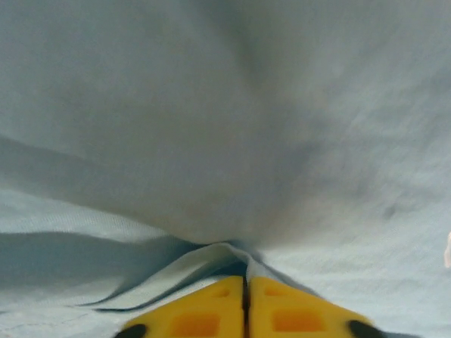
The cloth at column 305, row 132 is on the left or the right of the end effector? right
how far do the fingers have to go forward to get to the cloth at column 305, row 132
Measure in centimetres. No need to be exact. 3
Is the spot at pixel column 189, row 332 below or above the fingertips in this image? below
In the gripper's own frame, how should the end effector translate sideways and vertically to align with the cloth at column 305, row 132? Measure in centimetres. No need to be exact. 2 to the right and 4 up
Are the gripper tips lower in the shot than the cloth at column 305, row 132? yes
